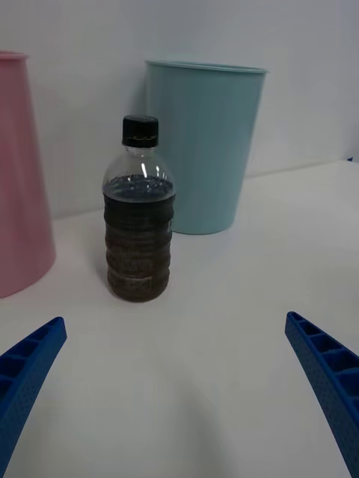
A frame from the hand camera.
> Do you think the light blue bin at pixel (202, 141) or the bottle is closer to the camera?
A) the bottle
B) the light blue bin
A)
> How long is it, the bottle?
A) 0.40m
B) 0.86m
C) 1.87m
D) 0.18m
D)
> Length of the straight line joining the light blue bin at pixel (202, 141) and the pink bin at pixel (19, 172)?
A) 0.21m
B) 0.15m
A)
> I'm about to grab the bottle. How wide is it?
A) 0.28m
B) 0.14m
C) 0.60m
D) 0.06m
D)
